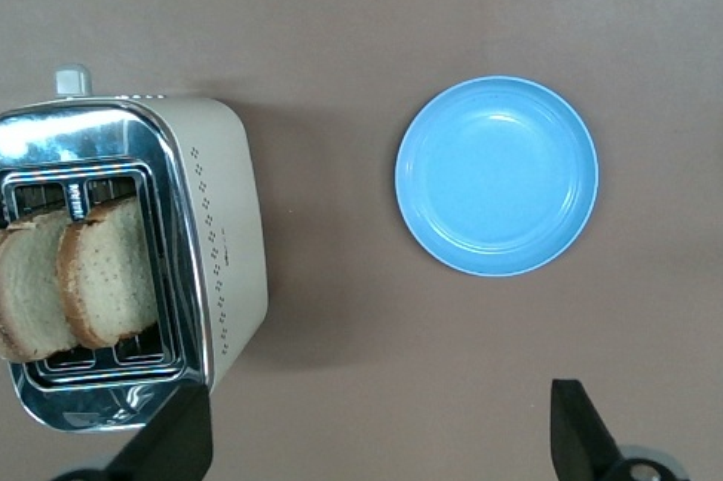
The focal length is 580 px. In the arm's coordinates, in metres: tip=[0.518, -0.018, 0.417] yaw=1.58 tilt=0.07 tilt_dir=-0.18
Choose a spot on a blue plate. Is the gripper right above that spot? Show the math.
Blue plate: at (496, 162)
Where the gripper would land: (415, 174)
Offset right in the image ≈ 0.081 m
Offset up in the image ≈ 0.009 m
Image right, in the arm's axes = (cos(yaw), sin(yaw)) = (cos(1.58), sin(1.58)) = (-0.009, 1.000)
Image up, in the arm's axes = (-sin(yaw), cos(yaw)) = (-1.000, -0.009)
Move = offset right * image right + offset up * image up = 0.081 * (-0.009, 1.000) + 0.009 * (-1.000, -0.009) = (-0.010, 0.081) m
Goal = tip + move = (0.518, -0.018) + (-0.010, 0.081) = (0.508, 0.063) m
Distance to move = sqrt((-0.010)^2 + 0.081^2) = 0.082 m
Lined up (within 0.02 m)? 0.082 >= 0.02, so no
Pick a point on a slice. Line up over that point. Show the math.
Slice: at (107, 288)
Where the gripper would land: (415, 174)
Offset right in the image ≈ -0.211 m
Offset up in the image ≈ -0.047 m
Image right, in the arm's axes = (cos(yaw), sin(yaw)) = (cos(1.58), sin(1.58)) = (-0.009, 1.000)
Image up, in the arm's axes = (-sin(yaw), cos(yaw)) = (-1.000, -0.009)
Move = offset right * image right + offset up * image up = -0.211 * (-0.009, 1.000) + (-0.047) * (-1.000, -0.009) = (0.049, -0.211) m
Goal = tip + move = (0.518, -0.018) + (0.049, -0.211) = (0.567, -0.229) m
Distance to move = sqrt(0.049^2 + (-0.211)^2) = 0.217 m
Already lined up (within 0.02 m)? 0.217 >= 0.02, so no
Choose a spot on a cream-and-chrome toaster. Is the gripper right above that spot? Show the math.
Cream-and-chrome toaster: at (80, 150)
Where the gripper would land: (415, 174)
Offset right in the image ≈ -0.229 m
Offset up in the image ≈ 0.048 m
Image right, in the arm's axes = (cos(yaw), sin(yaw)) = (cos(1.58), sin(1.58)) = (-0.009, 1.000)
Image up, in the arm's axes = (-sin(yaw), cos(yaw)) = (-1.000, -0.009)
Move = offset right * image right + offset up * image up = -0.229 * (-0.009, 1.000) + 0.048 * (-1.000, -0.009) = (-0.046, -0.229) m
Goal = tip + move = (0.518, -0.018) + (-0.046, -0.229) = (0.472, -0.247) m
Distance to move = sqrt((-0.046)^2 + (-0.229)^2) = 0.234 m
Lined up (within 0.02 m)? 0.234 >= 0.02, so no
